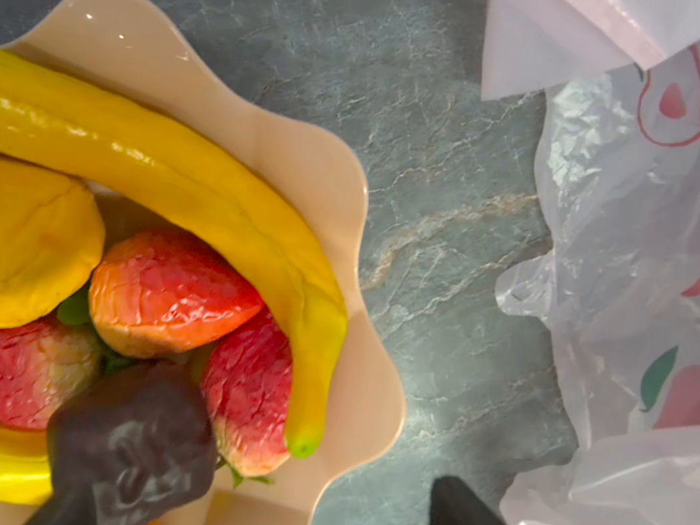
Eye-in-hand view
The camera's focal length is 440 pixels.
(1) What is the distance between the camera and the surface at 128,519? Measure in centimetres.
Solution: 13.8 centimeters
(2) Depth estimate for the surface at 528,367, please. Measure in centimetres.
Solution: 29.0 centimeters
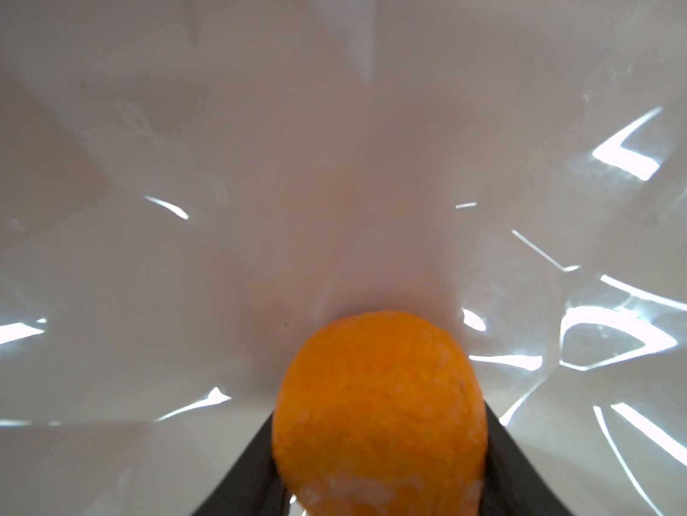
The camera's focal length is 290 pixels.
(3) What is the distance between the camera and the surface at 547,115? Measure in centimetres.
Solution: 5.8 centimeters
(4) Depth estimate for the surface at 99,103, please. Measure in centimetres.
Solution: 6.9 centimeters
